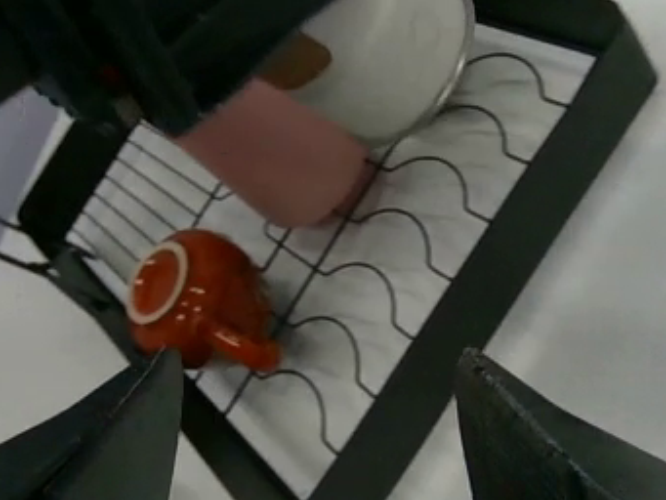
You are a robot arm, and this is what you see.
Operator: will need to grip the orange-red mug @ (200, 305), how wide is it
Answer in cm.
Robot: 8.0 centimetres
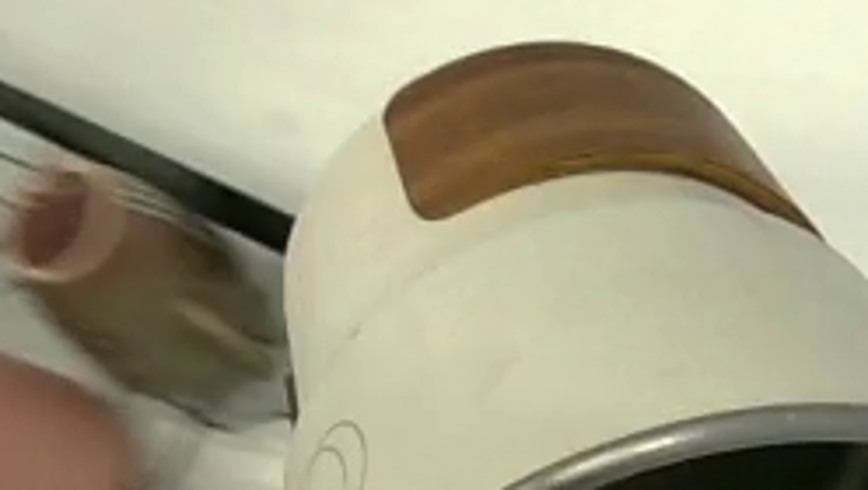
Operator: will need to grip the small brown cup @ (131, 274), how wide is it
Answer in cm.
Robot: 5.5 centimetres
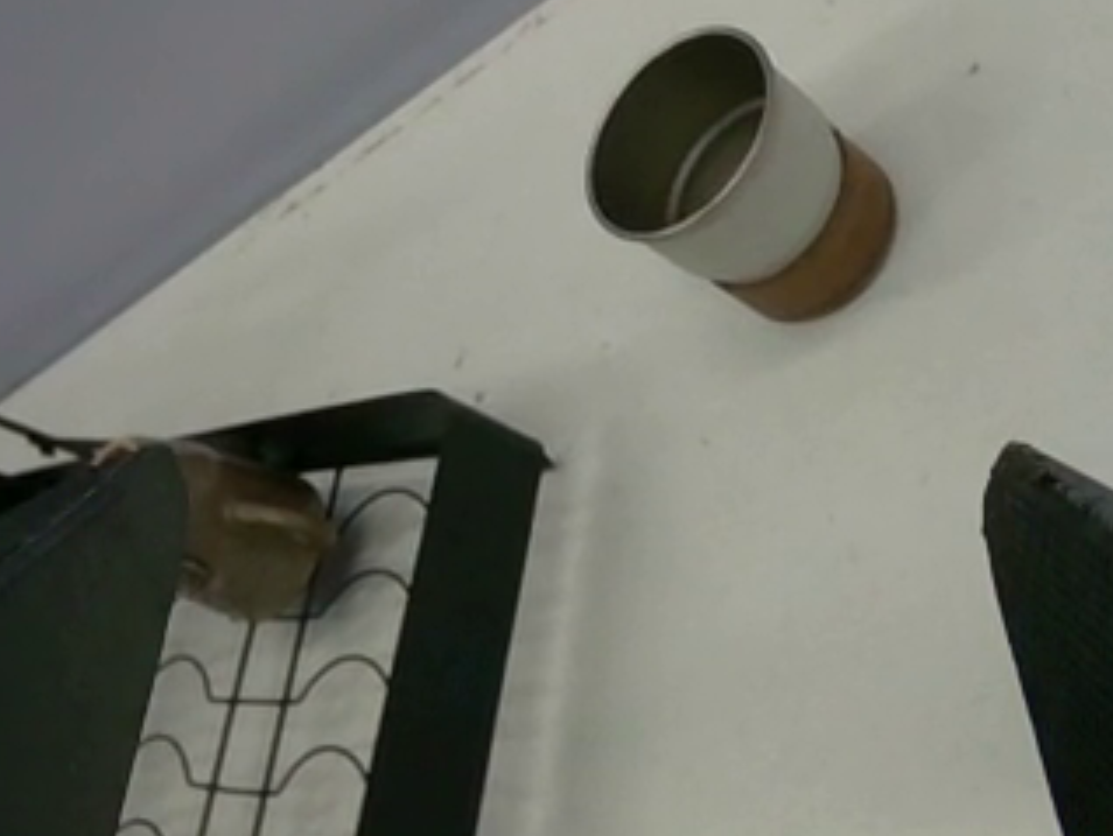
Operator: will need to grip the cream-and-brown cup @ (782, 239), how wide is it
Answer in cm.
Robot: 6.6 centimetres
